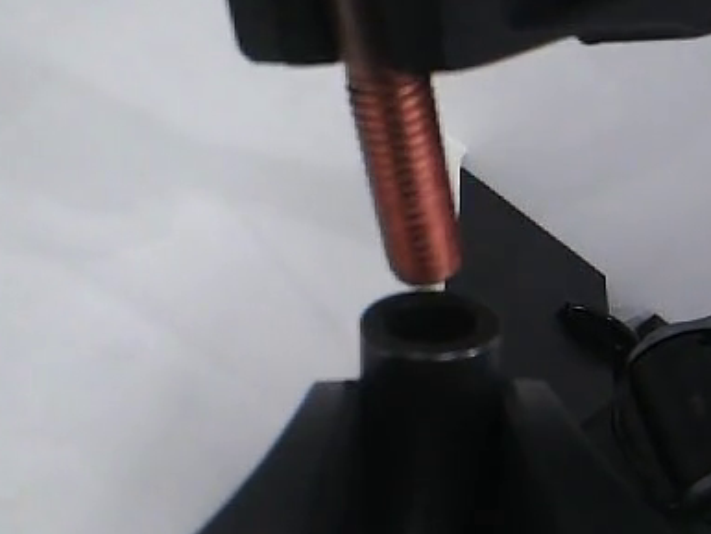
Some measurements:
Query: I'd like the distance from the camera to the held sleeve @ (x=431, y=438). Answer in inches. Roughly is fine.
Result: 4 inches
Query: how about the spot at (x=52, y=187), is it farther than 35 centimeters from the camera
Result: yes
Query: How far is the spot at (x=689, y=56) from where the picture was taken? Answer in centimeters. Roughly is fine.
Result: 65 centimeters
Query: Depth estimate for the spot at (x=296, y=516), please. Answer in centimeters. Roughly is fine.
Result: 9 centimeters
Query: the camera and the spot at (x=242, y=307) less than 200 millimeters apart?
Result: no
